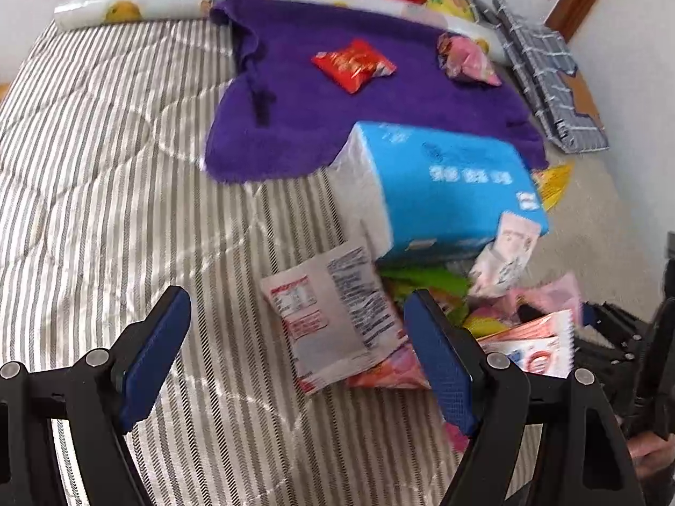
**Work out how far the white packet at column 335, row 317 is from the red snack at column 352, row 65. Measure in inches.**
9 inches

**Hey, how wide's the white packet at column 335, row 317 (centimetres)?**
6 centimetres

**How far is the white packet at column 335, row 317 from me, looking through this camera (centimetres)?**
17 centimetres

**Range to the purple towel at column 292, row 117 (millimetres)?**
266 millimetres

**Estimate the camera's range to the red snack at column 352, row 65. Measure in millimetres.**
293 millimetres

